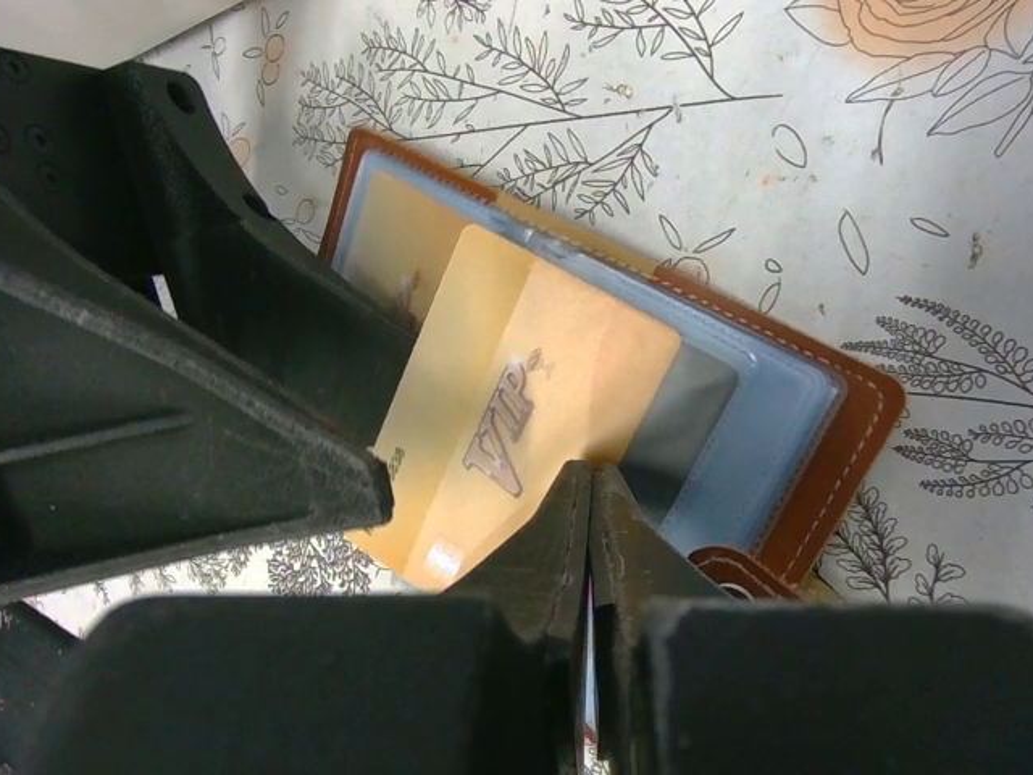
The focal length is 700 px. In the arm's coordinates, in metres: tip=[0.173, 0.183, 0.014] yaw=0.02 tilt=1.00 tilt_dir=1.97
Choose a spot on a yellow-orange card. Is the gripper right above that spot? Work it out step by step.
Yellow-orange card: at (535, 406)
Spot straight below the gripper: (621, 476)
Error right in the picture ≈ -0.014 m
Error up in the picture ≈ 0.016 m
Picture right, in the arm's axes = (cos(yaw), sin(yaw)) = (cos(0.02), sin(0.02)) = (1.000, 0.020)
Picture up, in the arm's axes = (-sin(yaw), cos(yaw)) = (-0.020, 1.000)
Move = error right × picture right + error up × picture up = -0.014 × (1.000, 0.020) + 0.016 × (-0.020, 1.000) = (-0.014, 0.016) m
New position = tip + move = (0.173, 0.183) + (-0.014, 0.016) = (0.159, 0.199) m
Distance to move = √((-0.014)² + 0.016²) = 0.021 m
Lined up (within 0.02 m)? 0.021 ≥ 0.02, so no
